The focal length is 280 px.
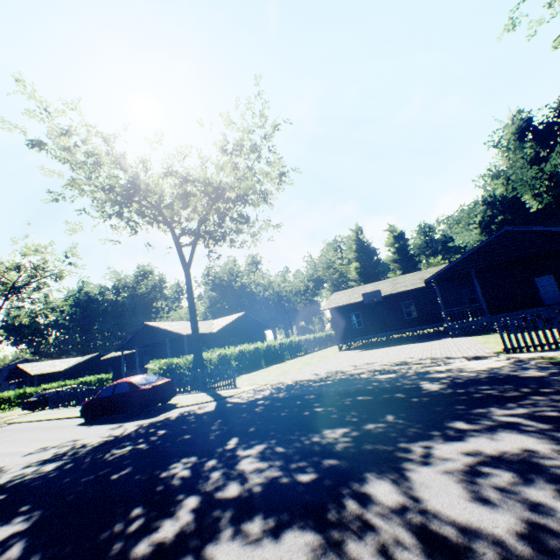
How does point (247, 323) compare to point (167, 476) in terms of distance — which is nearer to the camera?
point (167, 476)

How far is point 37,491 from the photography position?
216 inches

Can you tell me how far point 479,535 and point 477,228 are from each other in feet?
147

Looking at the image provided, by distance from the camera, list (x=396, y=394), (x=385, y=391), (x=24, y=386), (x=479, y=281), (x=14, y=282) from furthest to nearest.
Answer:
(x=24, y=386) > (x=14, y=282) > (x=479, y=281) > (x=385, y=391) > (x=396, y=394)

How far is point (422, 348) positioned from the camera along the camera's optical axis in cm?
1730

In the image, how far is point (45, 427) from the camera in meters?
14.2

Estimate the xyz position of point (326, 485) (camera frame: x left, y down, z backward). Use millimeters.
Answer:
(-618, 2711, -3699)

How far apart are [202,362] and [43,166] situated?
20.4m

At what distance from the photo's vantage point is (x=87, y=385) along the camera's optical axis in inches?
1827

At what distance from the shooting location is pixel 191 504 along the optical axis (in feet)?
12.7

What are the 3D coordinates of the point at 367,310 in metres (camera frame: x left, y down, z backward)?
(-8.71, 3.02, -28.02)

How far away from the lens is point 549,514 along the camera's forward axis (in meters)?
2.50

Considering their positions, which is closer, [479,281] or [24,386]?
[479,281]

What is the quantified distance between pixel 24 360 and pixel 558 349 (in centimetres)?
10685

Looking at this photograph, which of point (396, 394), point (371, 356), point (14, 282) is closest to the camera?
point (396, 394)

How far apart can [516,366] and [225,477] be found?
8.44 metres

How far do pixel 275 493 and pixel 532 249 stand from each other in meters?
23.0

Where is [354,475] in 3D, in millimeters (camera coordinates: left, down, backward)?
(-1017, 2659, -3807)

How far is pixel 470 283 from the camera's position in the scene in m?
24.2

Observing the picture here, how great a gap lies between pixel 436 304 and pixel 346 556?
26.5 m

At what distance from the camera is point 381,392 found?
26.5 feet

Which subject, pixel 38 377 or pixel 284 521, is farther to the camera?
pixel 38 377

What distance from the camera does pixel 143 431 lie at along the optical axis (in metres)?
8.84
